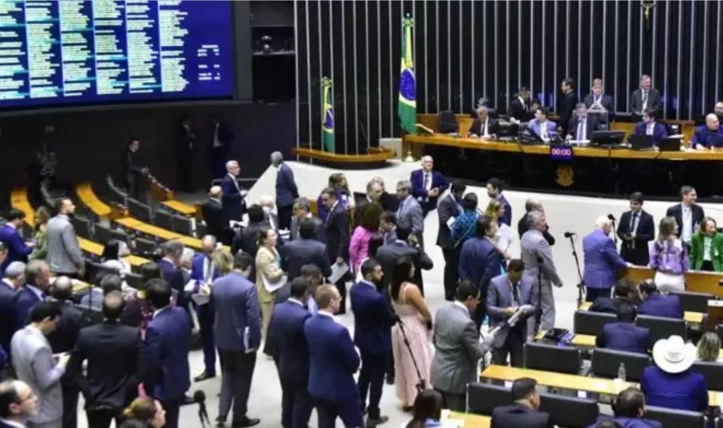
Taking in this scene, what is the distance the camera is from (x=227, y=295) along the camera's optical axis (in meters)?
8.62

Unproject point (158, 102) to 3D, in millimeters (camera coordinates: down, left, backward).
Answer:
(-1674, 3033, -17266)

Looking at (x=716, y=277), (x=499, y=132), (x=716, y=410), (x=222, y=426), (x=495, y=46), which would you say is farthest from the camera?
(x=495, y=46)

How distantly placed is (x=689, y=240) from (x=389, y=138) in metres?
7.86

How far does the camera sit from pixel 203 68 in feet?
57.4

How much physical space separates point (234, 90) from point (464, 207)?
288 inches

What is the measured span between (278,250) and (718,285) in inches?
167

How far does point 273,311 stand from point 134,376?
140cm

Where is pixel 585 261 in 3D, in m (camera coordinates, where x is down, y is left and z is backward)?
(0.46, -2.17, -11.15)

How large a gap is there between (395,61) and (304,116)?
1.79 metres

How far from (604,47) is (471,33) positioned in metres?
2.18

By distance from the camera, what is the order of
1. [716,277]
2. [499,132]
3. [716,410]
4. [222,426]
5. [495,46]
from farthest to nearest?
[495,46]
[499,132]
[716,277]
[222,426]
[716,410]

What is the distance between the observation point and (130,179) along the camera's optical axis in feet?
59.2

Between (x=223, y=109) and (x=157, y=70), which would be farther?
(x=223, y=109)

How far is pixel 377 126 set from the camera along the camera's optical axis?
1927cm

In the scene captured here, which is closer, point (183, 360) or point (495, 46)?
point (183, 360)

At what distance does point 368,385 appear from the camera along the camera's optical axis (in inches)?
354

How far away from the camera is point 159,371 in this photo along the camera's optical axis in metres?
7.59

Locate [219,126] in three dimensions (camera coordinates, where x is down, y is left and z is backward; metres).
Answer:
(-1.50, 2.44, -19.75)

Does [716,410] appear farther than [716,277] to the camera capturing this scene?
No

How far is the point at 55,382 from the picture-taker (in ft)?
24.3

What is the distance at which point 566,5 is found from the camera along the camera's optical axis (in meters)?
18.8

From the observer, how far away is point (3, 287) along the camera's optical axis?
27.9 feet
